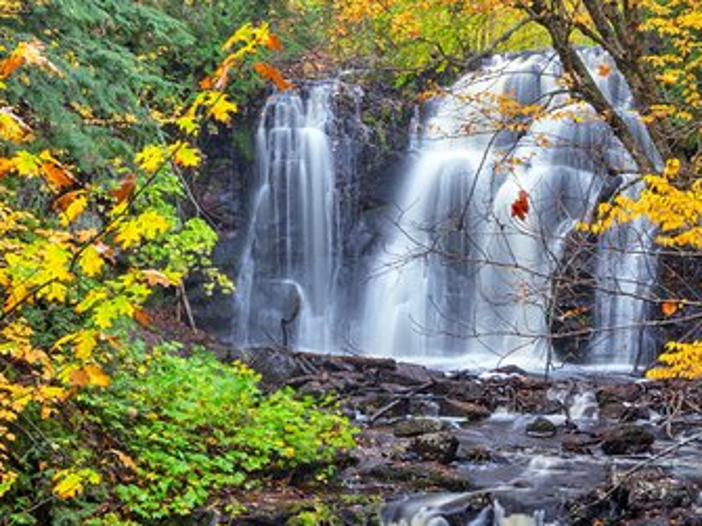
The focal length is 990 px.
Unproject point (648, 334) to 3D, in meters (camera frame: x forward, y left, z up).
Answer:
(17.90, -5.35, -1.30)

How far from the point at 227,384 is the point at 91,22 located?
4595 millimetres

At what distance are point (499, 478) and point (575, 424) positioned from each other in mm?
2722

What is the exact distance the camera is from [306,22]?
26.4 metres

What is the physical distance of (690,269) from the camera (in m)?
15.7

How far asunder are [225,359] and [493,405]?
17.1 ft

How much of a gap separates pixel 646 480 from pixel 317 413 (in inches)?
163

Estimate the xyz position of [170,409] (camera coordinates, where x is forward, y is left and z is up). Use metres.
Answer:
(11.06, 2.05, -1.67)

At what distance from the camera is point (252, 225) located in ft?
69.7

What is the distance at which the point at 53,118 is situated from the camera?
403 inches

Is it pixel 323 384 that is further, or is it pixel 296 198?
pixel 296 198

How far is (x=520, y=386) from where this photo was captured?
15.6m

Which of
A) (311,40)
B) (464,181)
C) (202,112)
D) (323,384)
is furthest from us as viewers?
(311,40)

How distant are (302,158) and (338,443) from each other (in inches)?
415

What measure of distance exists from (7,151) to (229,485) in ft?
14.2

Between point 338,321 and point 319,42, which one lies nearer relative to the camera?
point 338,321

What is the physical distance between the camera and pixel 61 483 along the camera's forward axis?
3.23 m

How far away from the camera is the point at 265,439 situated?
11.3 m

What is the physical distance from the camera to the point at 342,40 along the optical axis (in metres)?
26.0

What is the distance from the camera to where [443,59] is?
25.5ft

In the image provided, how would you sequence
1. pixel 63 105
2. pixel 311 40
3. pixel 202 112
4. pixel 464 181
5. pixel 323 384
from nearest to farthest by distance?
pixel 202 112 → pixel 63 105 → pixel 323 384 → pixel 464 181 → pixel 311 40

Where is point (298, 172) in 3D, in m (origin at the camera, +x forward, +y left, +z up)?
(21.33, 1.13, 1.89)

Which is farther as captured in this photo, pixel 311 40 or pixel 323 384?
pixel 311 40
